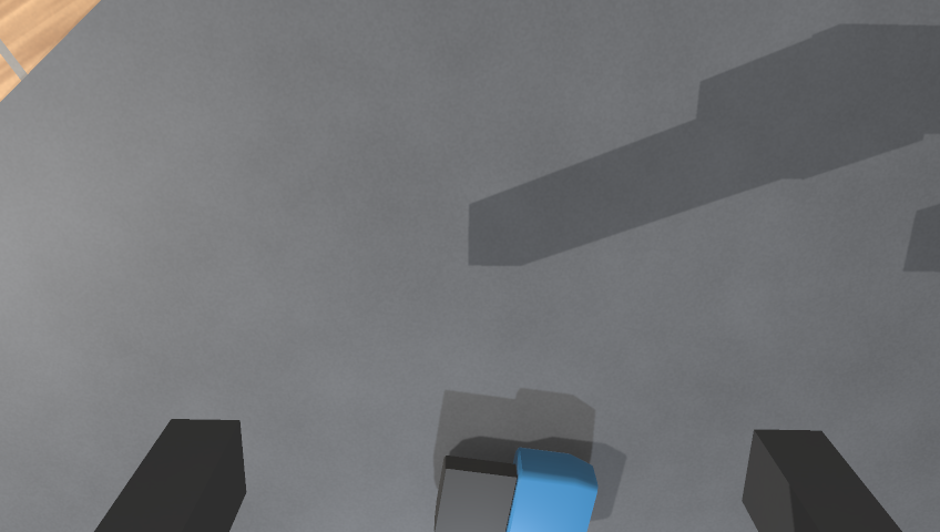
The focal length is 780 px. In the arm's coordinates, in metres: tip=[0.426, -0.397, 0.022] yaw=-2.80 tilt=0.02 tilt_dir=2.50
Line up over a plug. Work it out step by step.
Plug: at (516, 493)
Going straight down, the gripper lands at: (484, 306)
Gap right in the image ~ 0.009 m
Gap up in the image ~ -0.044 m
Image right, in the arm's axes = (cos(yaw), sin(yaw)) = (cos(-2.80), sin(-2.80)) = (-0.942, -0.335)
Image up, in the arm's axes = (-sin(yaw), cos(yaw)) = (0.335, -0.942)
Move = gap right * image right + gap up * image up = 0.009 * (-0.942, -0.335) + (-0.044) * (0.335, -0.942) = (-0.023, 0.038) m
Target = tip + move = (0.426, -0.397) + (-0.023, 0.038) = (0.403, -0.359) m
Distance to move = sqrt((-0.023)**2 + 0.038**2) = 0.044 m
Lined up before the move (within 0.02 m)? 0.044 >= 0.02, so no
